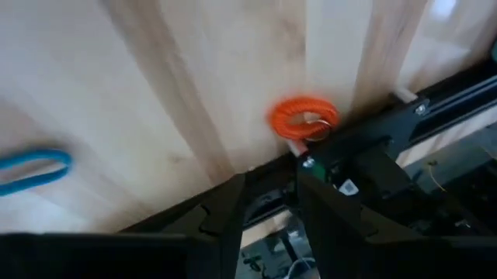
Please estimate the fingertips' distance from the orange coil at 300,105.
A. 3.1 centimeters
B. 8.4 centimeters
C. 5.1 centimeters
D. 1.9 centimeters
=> B.
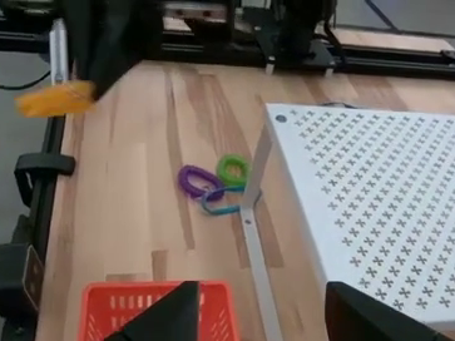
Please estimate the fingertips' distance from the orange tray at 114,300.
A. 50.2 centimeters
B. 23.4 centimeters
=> B.
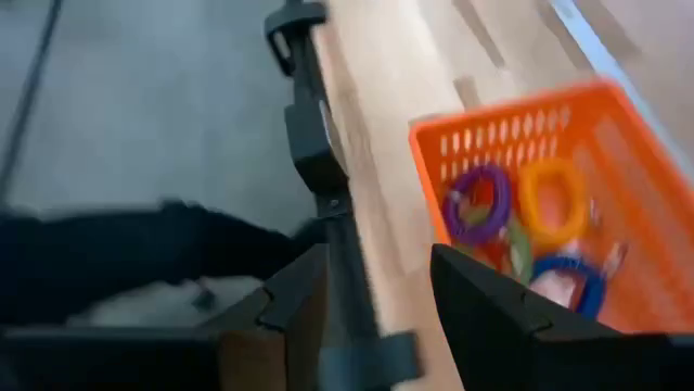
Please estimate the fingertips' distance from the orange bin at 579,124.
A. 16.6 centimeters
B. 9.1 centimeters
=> A.
